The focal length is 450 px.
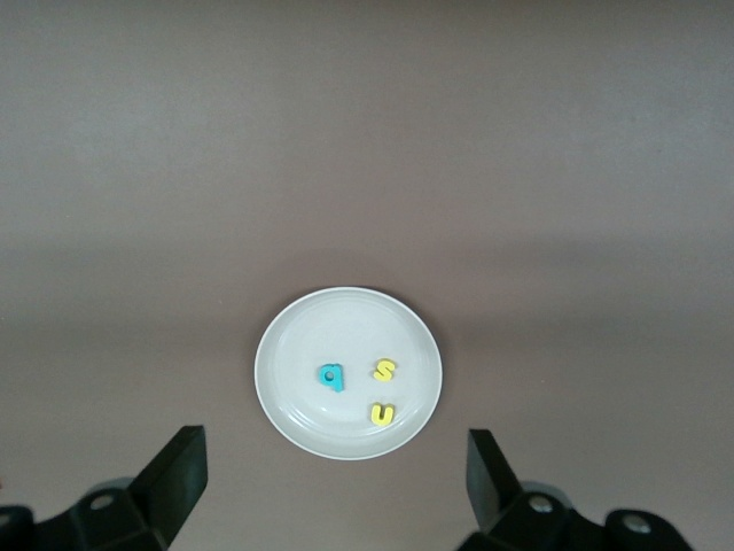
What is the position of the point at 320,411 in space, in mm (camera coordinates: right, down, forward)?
(-55, 150, 497)

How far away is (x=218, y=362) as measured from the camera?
0.491 m

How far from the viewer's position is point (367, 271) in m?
0.466

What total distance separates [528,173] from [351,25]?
222 millimetres

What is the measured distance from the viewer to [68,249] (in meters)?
0.466

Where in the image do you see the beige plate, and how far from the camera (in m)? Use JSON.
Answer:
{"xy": [295, 404], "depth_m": 0.493}

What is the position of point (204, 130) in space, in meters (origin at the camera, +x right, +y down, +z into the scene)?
(-0.164, -0.146, 0.438)

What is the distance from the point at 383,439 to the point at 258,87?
38.9 cm

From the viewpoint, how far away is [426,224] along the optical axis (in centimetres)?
45.5

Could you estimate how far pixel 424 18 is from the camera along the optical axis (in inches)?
16.28

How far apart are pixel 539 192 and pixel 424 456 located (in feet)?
1.047

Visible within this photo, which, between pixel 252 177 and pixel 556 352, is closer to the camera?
pixel 252 177

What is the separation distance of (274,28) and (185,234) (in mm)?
221

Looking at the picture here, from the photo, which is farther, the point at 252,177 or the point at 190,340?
the point at 190,340

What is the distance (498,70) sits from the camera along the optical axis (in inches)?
16.61

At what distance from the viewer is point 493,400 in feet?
1.627

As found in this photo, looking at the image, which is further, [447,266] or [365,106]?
[447,266]

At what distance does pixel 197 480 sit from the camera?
14.2 cm
